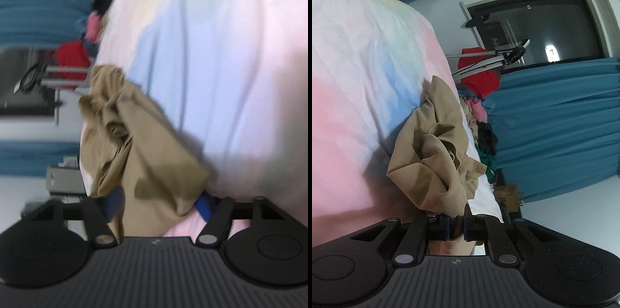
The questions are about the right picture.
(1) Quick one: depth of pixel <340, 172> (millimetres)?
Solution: roughly 122 mm
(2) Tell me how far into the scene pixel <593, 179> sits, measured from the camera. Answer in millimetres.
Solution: roughly 1935 mm
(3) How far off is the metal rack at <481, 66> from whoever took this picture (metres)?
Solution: roughly 1.017 m
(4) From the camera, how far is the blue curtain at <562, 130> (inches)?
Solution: roughly 66.8 in
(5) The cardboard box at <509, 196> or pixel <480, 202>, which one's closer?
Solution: pixel <480, 202>
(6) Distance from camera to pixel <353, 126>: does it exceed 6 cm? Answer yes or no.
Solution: yes
